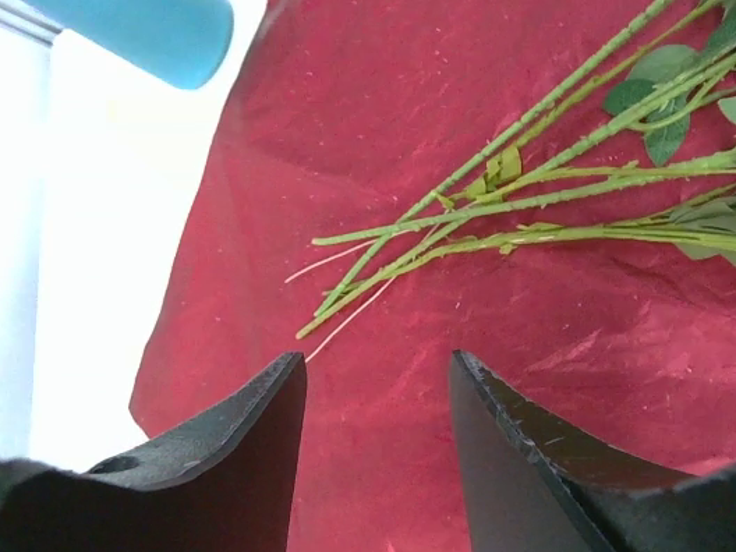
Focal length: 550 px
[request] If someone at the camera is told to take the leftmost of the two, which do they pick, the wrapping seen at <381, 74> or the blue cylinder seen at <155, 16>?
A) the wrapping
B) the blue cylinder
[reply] B
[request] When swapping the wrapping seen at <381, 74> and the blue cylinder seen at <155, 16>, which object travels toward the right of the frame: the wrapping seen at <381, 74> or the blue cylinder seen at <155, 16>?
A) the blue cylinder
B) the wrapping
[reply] A
